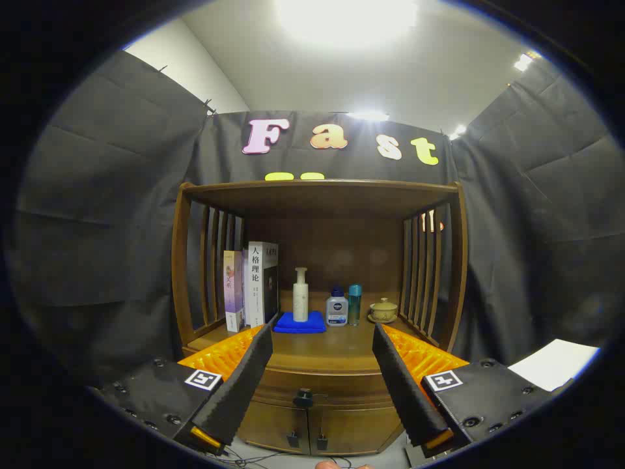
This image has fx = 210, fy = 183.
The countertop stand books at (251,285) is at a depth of 486 millimetres.
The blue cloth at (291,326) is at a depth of 506 millimetres.
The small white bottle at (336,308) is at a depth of 552 millimetres.
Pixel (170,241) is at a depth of 878 millimetres.
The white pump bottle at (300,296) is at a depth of 572 millimetres.
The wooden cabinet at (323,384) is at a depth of 296 millimetres.
